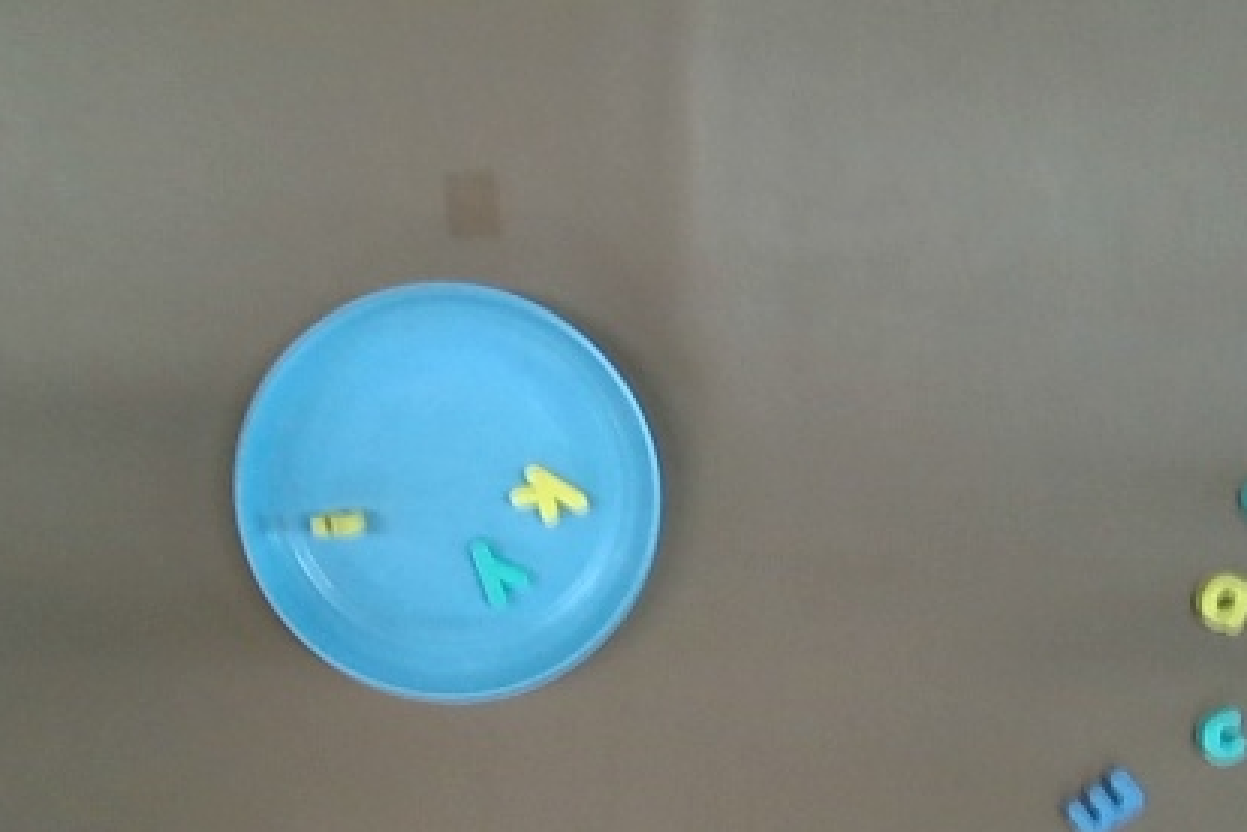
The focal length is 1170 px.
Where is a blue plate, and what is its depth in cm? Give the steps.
Location: (447, 468)
Opposite edges: (236, 492), (658, 492)
Apparent size = 658 − 236 = 422 px
Real size ≈ 19.6 cm
Depth = focal length × real size ÷ apparent size = 1170 × 19.6 ÷ 422 = 54.3 cm
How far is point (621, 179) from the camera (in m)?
0.54
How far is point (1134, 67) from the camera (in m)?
0.53
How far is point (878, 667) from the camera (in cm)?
59.1
